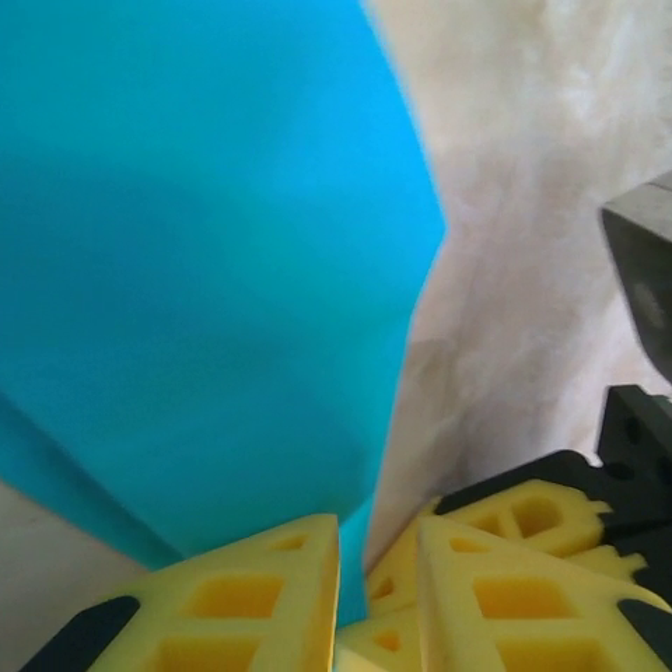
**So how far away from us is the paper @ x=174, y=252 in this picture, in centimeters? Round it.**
7

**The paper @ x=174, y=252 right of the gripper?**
nope

